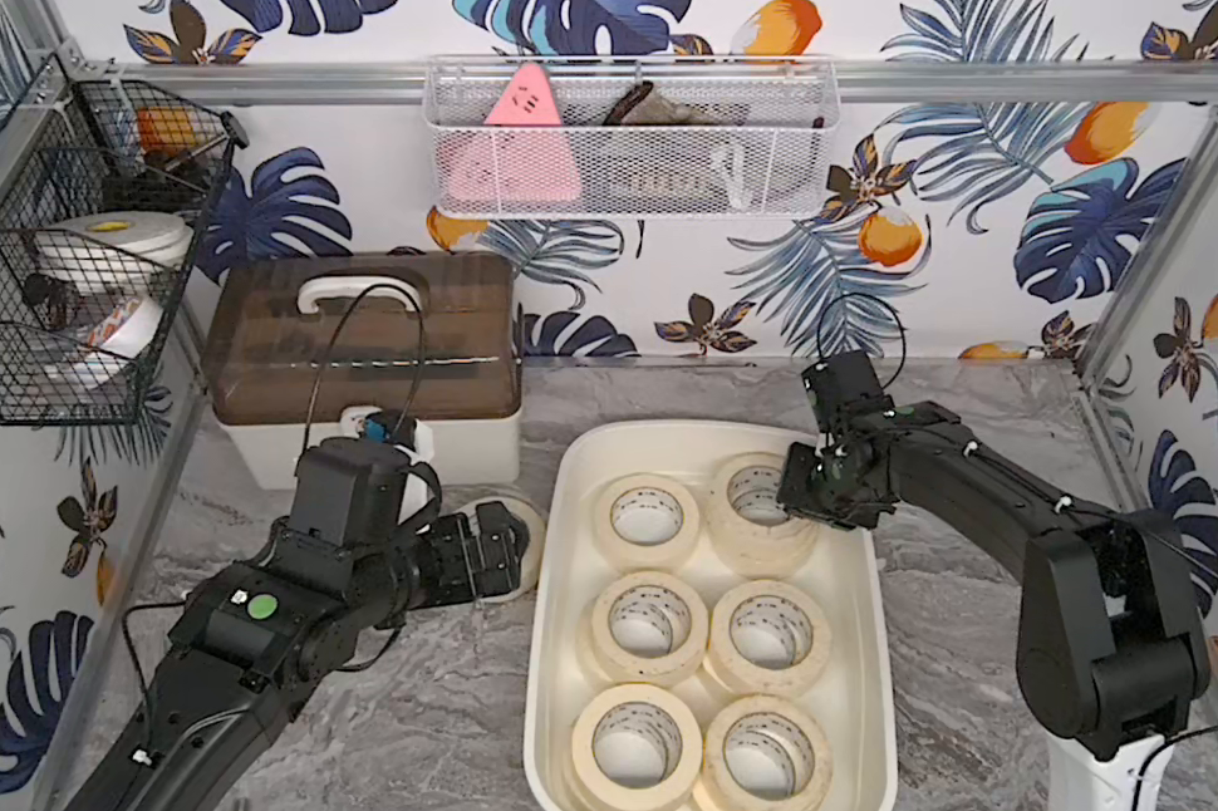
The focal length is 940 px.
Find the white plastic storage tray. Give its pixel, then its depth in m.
(703, 679), 0.932 m
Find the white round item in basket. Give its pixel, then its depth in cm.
(106, 252), 80.6 cm
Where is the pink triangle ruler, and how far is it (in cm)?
(521, 156), 88.5 cm
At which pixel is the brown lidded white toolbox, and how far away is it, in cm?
(442, 349), 93.4 cm
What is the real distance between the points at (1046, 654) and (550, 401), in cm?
74.2
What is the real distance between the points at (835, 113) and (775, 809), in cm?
67.1
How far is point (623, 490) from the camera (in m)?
1.060
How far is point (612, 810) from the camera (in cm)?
80.8
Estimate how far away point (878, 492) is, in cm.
75.6
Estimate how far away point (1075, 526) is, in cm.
58.7
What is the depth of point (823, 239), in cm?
112.0
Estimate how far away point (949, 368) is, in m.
1.239
